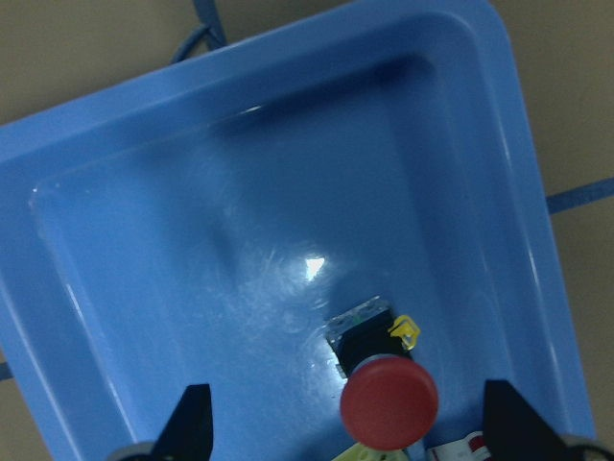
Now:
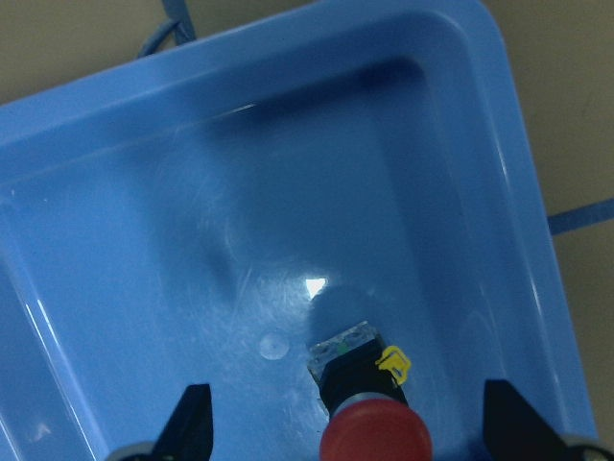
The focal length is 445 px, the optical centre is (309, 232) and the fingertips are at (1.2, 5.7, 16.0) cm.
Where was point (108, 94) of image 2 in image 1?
[133, 101]
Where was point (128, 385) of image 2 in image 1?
[160, 358]
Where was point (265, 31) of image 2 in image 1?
[281, 38]
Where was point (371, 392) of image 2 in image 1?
[384, 353]
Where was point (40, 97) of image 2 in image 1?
[73, 104]
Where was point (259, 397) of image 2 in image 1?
[280, 367]
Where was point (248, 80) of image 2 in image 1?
[264, 83]
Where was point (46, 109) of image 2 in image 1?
[78, 114]
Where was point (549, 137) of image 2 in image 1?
[549, 124]
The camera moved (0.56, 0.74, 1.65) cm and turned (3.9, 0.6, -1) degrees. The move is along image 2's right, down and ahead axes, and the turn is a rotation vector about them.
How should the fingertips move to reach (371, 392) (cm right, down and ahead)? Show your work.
Match in image 1: (384, 353)
Lens distortion: small
Without the rotation = (384, 353) rotated by (-3.9, -0.6, 1) degrees = (378, 387)
Shift in x = 378 − 371 = 7 px, too small to triangulate
Depth ≈ 16.1 cm
Right of the camera = (x − centre x) × depth ÷ focal length = (371 − 309) × 16.1 ÷ 445 = 2.2 cm
Down from the camera = (y − centre y) × depth ÷ focal length = (392 − 232) × 16.1 ÷ 445 = 5.8 cm
Offset = (right, down, depth) − fingertips = (2.2, 5.8, 16.1) − (1.2, 5.7, 16.0) = (1.0, 0.1, 0.1) cm
Between the fingers? yes
